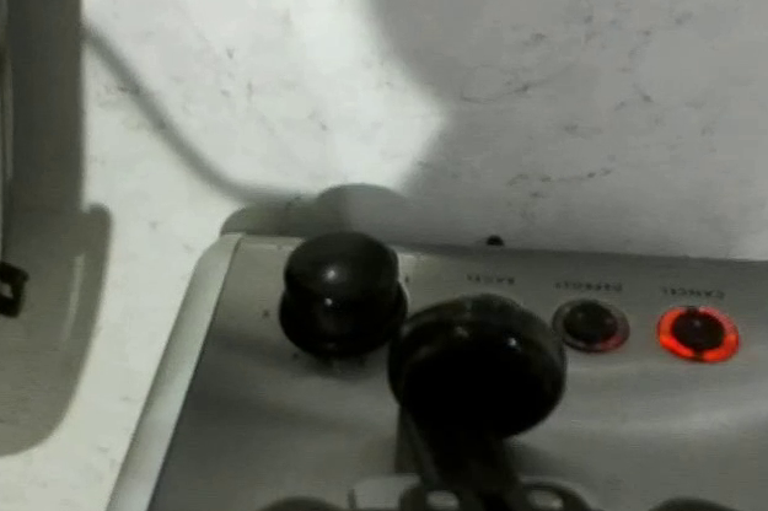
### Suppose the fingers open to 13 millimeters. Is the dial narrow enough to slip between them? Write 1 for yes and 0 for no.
0

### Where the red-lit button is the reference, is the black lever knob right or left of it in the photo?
Left.

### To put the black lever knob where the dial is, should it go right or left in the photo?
Left.

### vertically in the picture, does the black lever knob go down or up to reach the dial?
Up.

